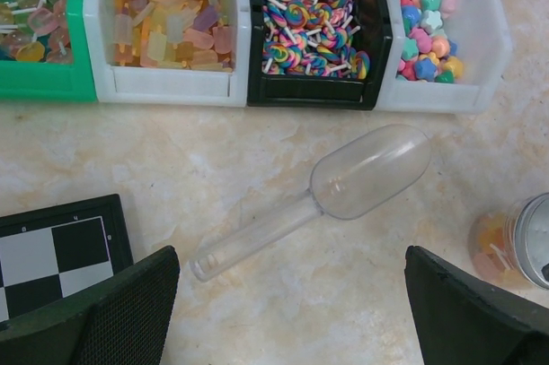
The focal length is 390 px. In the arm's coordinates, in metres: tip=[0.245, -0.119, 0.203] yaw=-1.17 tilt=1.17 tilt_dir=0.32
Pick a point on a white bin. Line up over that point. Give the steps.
White bin: at (477, 24)
Going straight down, the gripper lands at: (247, 293)
Gap right in the picture ≈ 0.214 m
Gap up in the picture ≈ 0.263 m
Picture right, in the arm's axes = (cos(yaw), sin(yaw)) = (cos(-1.17), sin(-1.17)) = (0.390, -0.921)
Picture up, in the arm's axes = (-sin(yaw), cos(yaw)) = (0.921, 0.390)
Move = gap right · picture right + gap up · picture up = 0.214 · (0.390, -0.921) + 0.263 · (0.921, 0.390) = (0.326, -0.095) m
Goal = tip + move = (0.245, -0.119) + (0.326, -0.095) = (0.571, -0.214) m
Distance to move = √(0.326² + (-0.095)²) = 0.340 m
Lined up already (within 0.02 m)? 0.340 ≥ 0.02, so no
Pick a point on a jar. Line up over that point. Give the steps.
Jar: at (527, 232)
Going straight down, the gripper lands at: (247, 293)
Gap right in the picture ≈ 0.221 m
Gap up in the picture ≈ 0.048 m
Picture right, in the arm's axes = (cos(yaw), sin(yaw)) = (cos(-1.17), sin(-1.17)) = (0.390, -0.921)
Picture up, in the arm's axes = (-sin(yaw), cos(yaw)) = (0.921, 0.390)
Move = gap right · picture right + gap up · picture up = 0.221 · (0.390, -0.921) + 0.048 · (0.921, 0.390) = (0.130, -0.185) m
Goal = tip + move = (0.245, -0.119) + (0.130, -0.185) = (0.375, -0.304) m
Distance to move = √(0.130² + (-0.185)²) = 0.226 m
Lined up already (within 0.02 m)? 0.226 ≥ 0.02, so no
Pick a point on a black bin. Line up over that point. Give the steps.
Black bin: at (276, 90)
Going straight down, the gripper lands at: (247, 293)
Gap right in the picture ≈ 0.015 m
Gap up in the picture ≈ 0.171 m
Picture right, in the arm's axes = (cos(yaw), sin(yaw)) = (cos(-1.17), sin(-1.17)) = (0.390, -0.921)
Picture up, in the arm's axes = (-sin(yaw), cos(yaw)) = (0.921, 0.390)
Move = gap right · picture right + gap up · picture up = 0.015 · (0.390, -0.921) + 0.171 · (0.921, 0.390) = (0.163, 0.053) m
Goal = tip + move = (0.245, -0.119) + (0.163, 0.053) = (0.408, -0.066) m
Distance to move = √(0.163² + 0.053²) = 0.171 m
Lined up already (within 0.02 m)? 0.171 ≥ 0.02, so no
